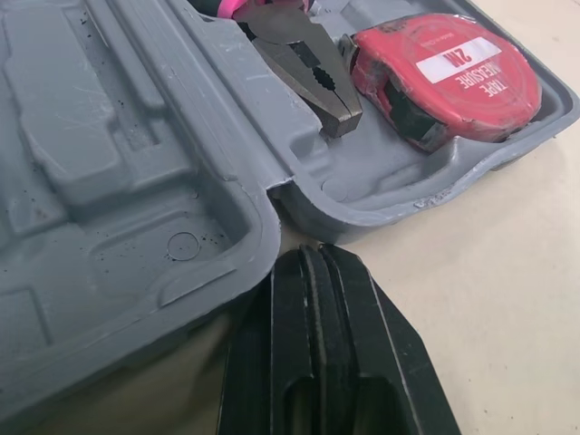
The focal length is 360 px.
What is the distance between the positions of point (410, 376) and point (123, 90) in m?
0.102

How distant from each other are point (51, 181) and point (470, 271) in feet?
0.390

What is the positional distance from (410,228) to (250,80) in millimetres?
68

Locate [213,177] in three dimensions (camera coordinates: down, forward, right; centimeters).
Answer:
(-1.0, 8.8, -2.0)

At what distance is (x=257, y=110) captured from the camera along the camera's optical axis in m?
0.098

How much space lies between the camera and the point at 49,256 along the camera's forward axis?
0.080 metres

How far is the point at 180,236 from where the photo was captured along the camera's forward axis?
8.6cm

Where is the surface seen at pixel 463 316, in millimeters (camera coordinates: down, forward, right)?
(29, 103, 50)

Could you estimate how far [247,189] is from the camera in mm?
85

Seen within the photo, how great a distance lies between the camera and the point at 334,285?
0.251 feet

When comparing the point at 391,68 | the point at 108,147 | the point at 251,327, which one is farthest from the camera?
the point at 391,68

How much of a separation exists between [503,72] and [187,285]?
0.126m

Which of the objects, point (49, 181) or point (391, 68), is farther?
point (391, 68)

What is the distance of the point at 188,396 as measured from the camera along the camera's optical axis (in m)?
0.081

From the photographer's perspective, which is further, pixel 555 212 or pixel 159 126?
pixel 555 212

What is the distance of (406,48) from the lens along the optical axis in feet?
0.402

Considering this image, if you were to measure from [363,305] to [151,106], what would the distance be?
0.076 metres

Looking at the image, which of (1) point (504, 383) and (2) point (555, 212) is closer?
(1) point (504, 383)

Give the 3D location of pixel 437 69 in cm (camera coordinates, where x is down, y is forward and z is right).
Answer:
(-4.9, 11.9, 4.8)

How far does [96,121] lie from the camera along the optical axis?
0.302 ft

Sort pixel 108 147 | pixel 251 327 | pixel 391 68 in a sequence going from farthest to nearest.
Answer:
pixel 391 68 > pixel 108 147 > pixel 251 327

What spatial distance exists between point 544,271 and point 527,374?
3.7 centimetres

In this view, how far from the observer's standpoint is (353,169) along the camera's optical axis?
0.110 metres
